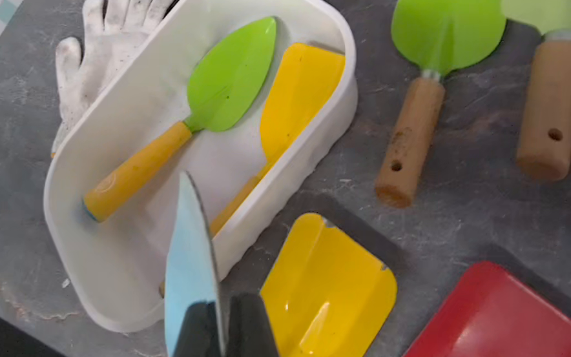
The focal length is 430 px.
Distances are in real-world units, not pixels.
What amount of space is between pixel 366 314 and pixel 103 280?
0.590 ft

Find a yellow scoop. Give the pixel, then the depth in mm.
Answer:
(301, 95), 328 mm

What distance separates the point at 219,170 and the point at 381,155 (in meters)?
0.13

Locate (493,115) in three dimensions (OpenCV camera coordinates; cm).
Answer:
(12.9, -4.1, 29.7)

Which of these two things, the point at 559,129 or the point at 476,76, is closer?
the point at 559,129

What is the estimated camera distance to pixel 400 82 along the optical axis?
32.2 centimetres

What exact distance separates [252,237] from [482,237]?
140 millimetres

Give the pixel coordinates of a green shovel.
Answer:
(232, 79)

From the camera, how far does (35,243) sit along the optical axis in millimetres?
405

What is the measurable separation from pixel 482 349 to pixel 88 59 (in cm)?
40.9

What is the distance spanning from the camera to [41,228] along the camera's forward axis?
0.41 m

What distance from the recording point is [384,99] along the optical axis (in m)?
0.32

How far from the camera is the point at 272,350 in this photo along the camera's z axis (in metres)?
0.09

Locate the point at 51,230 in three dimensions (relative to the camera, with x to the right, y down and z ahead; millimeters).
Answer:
(-175, 36, 314)

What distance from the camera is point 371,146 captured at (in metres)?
0.32

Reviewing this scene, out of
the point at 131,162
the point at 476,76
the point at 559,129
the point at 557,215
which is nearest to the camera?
the point at 559,129

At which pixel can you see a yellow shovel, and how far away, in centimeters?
(329, 305), 29.3 centimeters

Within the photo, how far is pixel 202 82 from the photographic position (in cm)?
37.1

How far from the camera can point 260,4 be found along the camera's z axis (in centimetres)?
34.4

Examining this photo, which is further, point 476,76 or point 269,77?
point 269,77
